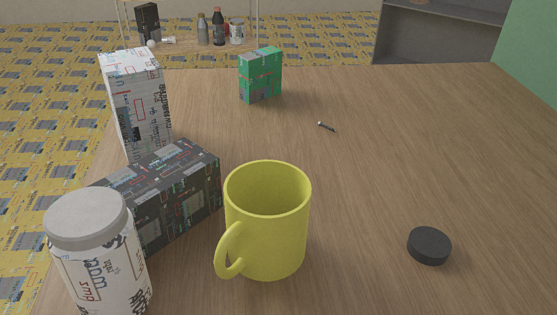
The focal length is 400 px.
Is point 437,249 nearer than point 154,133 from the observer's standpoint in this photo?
Yes

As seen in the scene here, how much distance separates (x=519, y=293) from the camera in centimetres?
40.5

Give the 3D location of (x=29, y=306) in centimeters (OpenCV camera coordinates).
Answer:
(-80.0, 48.1, 129.9)

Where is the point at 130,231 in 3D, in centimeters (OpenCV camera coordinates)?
(-11.8, 5.9, 32.1)

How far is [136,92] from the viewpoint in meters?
0.501

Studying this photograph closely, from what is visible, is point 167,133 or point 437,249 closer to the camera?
point 437,249

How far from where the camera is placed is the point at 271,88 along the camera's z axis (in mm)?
705

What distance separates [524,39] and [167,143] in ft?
2.263

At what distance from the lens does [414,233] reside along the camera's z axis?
447 mm

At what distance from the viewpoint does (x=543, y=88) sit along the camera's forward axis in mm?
730

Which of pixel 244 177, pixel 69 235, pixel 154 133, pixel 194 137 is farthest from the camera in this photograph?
pixel 194 137

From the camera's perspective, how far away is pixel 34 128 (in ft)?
6.929

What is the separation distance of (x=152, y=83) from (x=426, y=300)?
39.7 cm

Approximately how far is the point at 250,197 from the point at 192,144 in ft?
0.304

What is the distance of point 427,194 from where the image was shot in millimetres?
520

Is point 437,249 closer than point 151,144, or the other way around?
point 437,249

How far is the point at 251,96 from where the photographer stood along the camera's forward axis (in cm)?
68.2

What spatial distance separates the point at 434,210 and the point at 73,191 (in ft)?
1.308

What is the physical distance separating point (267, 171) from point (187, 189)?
87 millimetres

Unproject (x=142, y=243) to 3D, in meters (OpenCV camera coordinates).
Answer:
(-0.138, 0.088, 0.410)

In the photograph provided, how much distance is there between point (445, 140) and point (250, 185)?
0.348m

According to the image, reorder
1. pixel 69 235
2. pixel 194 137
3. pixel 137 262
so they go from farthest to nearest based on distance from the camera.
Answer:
pixel 194 137, pixel 137 262, pixel 69 235

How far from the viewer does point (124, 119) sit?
514mm
